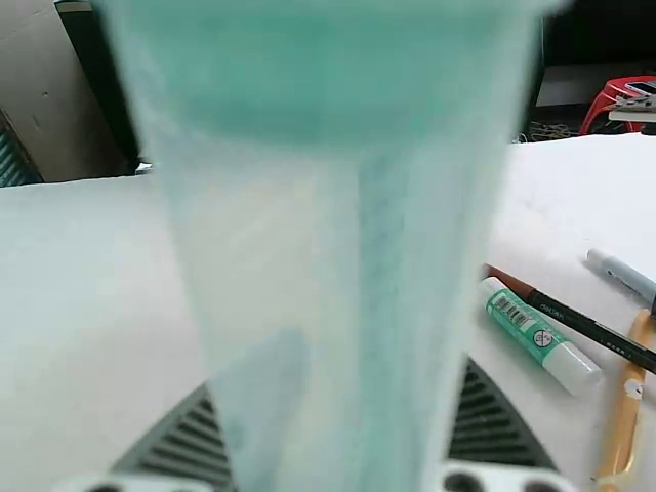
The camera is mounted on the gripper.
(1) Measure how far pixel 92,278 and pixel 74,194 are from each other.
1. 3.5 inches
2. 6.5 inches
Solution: 1
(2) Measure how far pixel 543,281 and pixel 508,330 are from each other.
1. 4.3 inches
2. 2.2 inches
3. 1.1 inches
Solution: 2
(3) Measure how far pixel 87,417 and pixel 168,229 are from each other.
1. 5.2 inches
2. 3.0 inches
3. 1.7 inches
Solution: 1
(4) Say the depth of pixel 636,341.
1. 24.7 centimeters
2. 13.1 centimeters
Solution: 1
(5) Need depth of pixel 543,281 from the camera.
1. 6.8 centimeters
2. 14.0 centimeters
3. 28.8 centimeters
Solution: 3
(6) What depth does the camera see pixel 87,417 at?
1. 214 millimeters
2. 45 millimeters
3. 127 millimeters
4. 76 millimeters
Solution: 1
